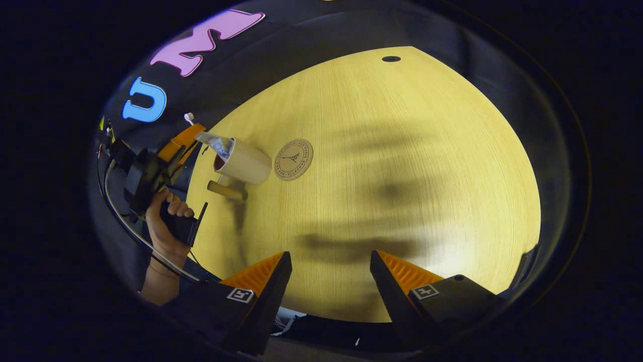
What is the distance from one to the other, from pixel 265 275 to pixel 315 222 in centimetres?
14.4

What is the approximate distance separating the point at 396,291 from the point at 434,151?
206 millimetres

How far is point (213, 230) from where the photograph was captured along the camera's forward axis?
1.245 ft

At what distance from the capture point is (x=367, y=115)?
0.836 ft

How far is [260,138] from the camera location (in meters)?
0.387

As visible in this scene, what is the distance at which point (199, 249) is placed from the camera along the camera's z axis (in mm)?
415

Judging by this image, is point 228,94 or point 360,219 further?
point 228,94

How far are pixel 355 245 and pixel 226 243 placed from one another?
325mm

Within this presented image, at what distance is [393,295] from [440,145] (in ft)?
0.721

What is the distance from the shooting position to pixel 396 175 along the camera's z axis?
20.2 centimetres

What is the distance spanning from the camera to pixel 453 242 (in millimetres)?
138

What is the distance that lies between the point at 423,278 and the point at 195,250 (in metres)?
0.700

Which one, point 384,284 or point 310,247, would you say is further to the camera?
point 310,247

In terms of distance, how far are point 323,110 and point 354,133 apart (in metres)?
0.111

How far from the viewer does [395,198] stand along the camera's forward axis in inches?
7.65

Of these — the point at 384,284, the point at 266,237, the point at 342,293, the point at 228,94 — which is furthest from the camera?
the point at 228,94

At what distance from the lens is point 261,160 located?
30.3 cm

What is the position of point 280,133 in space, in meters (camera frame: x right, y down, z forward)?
(-0.100, -0.137, 0.352)

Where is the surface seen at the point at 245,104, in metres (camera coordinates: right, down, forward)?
(-0.332, -0.393, 0.556)

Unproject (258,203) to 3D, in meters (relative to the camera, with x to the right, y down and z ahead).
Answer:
(-0.130, 0.043, 0.309)

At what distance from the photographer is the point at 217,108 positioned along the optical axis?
550 millimetres

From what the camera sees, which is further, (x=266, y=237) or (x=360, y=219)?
(x=266, y=237)

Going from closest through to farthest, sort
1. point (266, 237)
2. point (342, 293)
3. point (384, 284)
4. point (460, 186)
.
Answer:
point (384, 284), point (460, 186), point (342, 293), point (266, 237)
